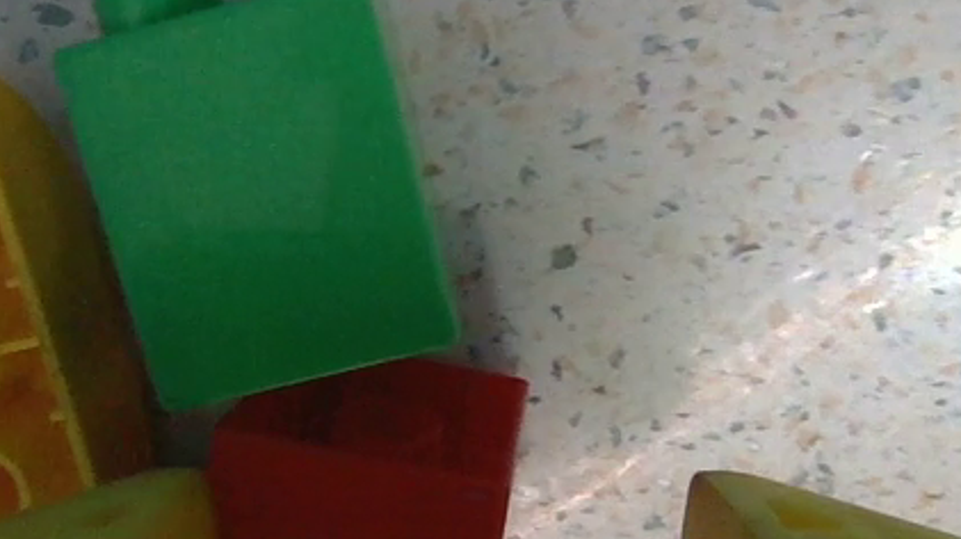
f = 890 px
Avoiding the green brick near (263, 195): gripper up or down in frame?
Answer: down
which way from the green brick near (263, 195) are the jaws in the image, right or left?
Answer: right
